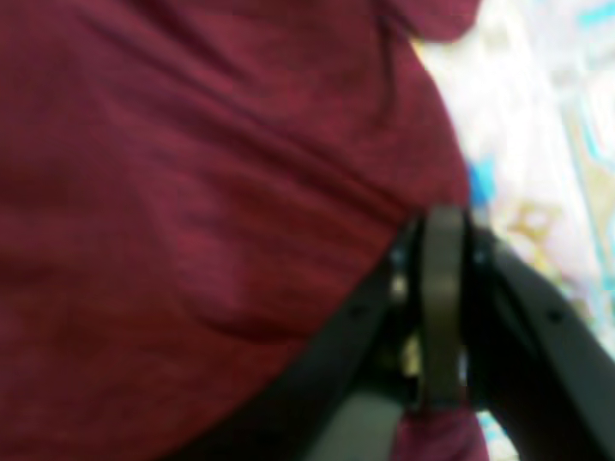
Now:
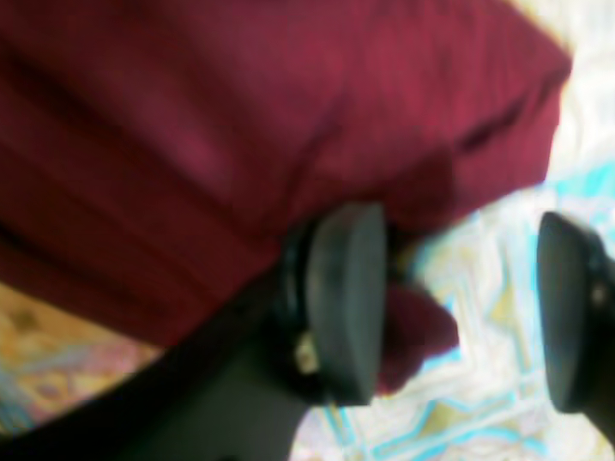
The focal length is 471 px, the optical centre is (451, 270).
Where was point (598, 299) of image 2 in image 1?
on the gripper
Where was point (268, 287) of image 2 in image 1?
on the gripper
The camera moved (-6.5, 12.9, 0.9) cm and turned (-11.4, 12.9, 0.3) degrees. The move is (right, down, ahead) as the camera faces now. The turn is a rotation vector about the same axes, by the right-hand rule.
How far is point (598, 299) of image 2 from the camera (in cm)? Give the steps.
Same point in image 1: it moves with the camera, so can't triangulate
Depth by eye ≈ 8.4 cm
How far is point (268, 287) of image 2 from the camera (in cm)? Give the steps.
Same point in image 1: it moves with the camera, so can't triangulate
Depth by eye ≈ 8.9 cm
